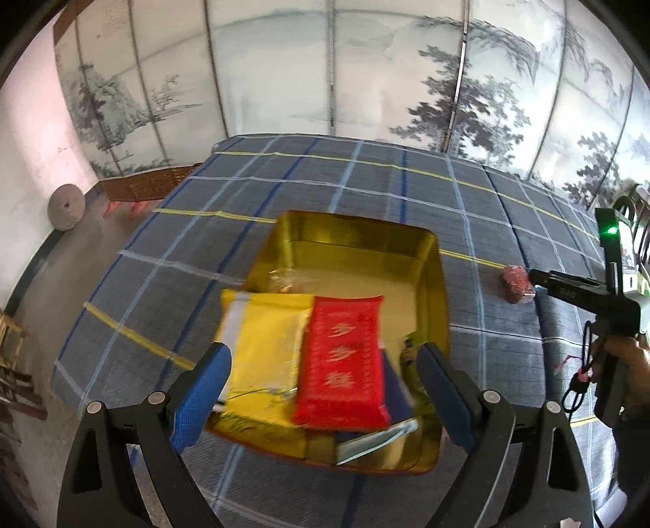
how much further is the surface at (460, 258) than the surface at (433, 317) from the cam
(Unit: cm) Number only. Answer: 7.0
What's the distance from my viewpoint to the surface at (204, 105), in cm? Number only. Answer: 86.4
Estimate the distance from the camera to the surface at (235, 281). (Unit: cm) Number only. Answer: 27.5
camera to the surface at (251, 151) distance pls
(Unit: cm) Number only. Answer: 50.2
Camera distance of the surface at (237, 297), in cm? Number only. Answer: 18.6
